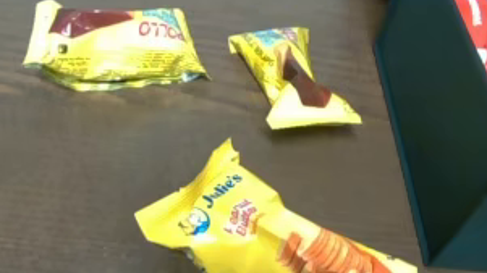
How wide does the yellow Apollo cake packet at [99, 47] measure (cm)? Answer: The yellow Apollo cake packet at [99, 47] has a width of 4.7 centimeters.
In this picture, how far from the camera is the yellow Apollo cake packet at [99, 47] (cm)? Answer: The camera depth at the yellow Apollo cake packet at [99, 47] is 29.9 centimeters.
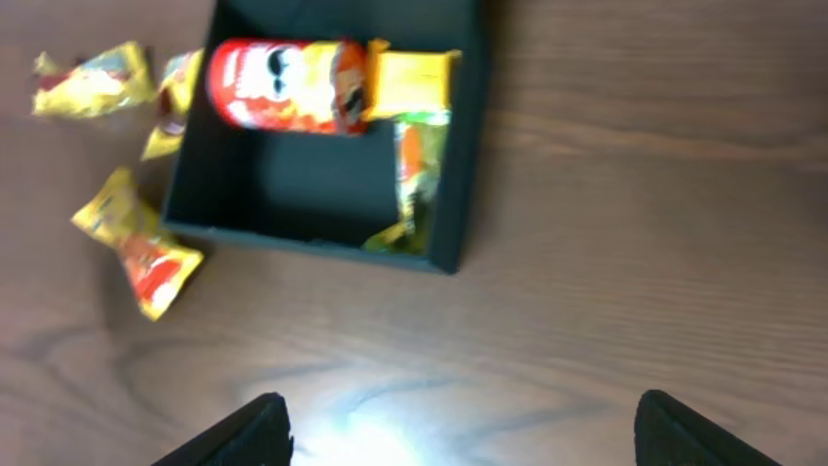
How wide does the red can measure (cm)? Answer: The red can has a width of 6.3 centimeters.
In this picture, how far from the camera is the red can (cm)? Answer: The camera depth at the red can is 32.9 centimeters.
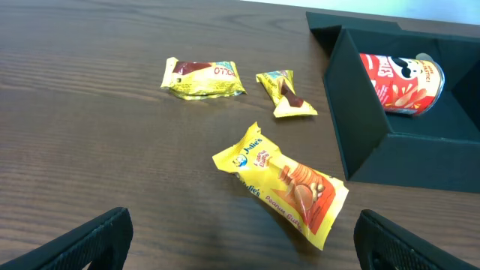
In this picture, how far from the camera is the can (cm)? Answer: The camera depth at the can is 27.1 centimeters.
